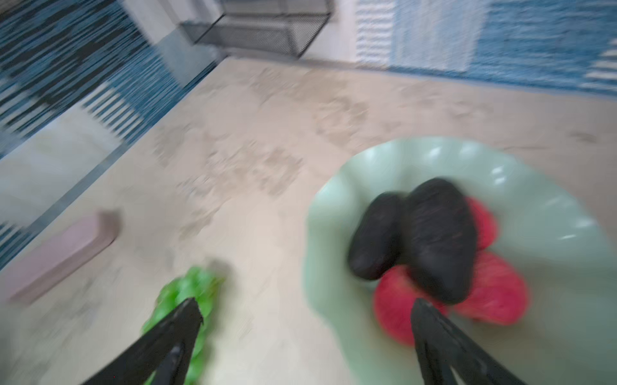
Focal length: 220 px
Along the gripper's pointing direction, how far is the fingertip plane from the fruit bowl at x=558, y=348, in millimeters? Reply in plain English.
Ignoring sideways offset, the fruit bowl at x=558, y=348 is ahead of the fingertips along the gripper's axis by 28 mm.
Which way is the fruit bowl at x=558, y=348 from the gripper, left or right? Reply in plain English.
The side of the gripper that the fruit bowl at x=558, y=348 is on is the right.
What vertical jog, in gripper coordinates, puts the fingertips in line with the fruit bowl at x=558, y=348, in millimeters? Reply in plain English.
The up/down offset of the fruit bowl at x=558, y=348 from the tool axis, in the gripper's frame, is 79 mm down.
